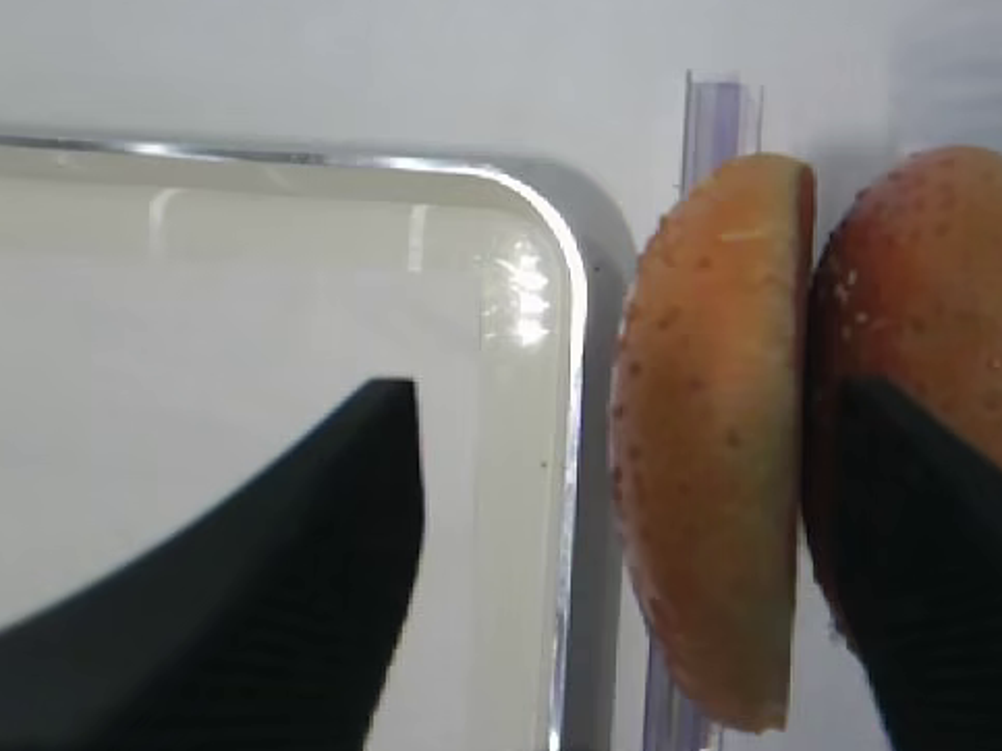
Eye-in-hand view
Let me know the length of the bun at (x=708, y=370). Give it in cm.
about 7.8 cm
